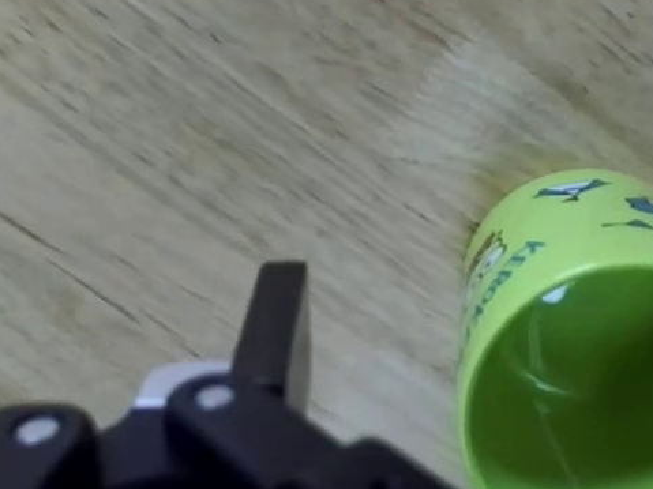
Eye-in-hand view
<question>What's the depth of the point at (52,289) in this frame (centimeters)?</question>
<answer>36.0 centimetres</answer>
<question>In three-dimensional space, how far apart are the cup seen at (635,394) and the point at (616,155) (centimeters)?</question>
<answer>7.9 centimetres</answer>
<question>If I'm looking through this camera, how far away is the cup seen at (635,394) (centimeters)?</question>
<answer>32.8 centimetres</answer>
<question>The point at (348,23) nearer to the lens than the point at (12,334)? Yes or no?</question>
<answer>Yes</answer>
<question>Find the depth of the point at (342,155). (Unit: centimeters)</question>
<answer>33.1 centimetres</answer>
